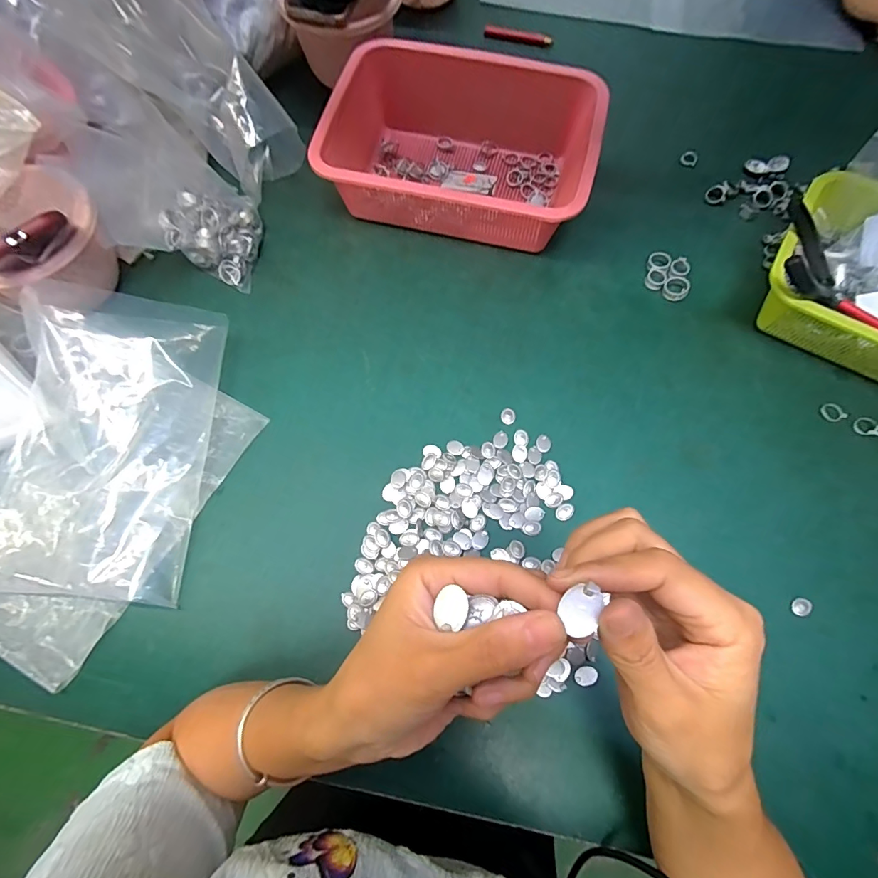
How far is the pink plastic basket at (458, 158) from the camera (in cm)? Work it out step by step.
Edge pixels: (321, 115), (596, 171)
Real size ≈ 33.2 cm
Size in the image = √((596 − 321)² + (171 − 115)²) = 281 px
Focal length ≈ 440 px
Depth = focal length × real size / size in the image = 440 × 33.2 / 281 = 52.0 cm
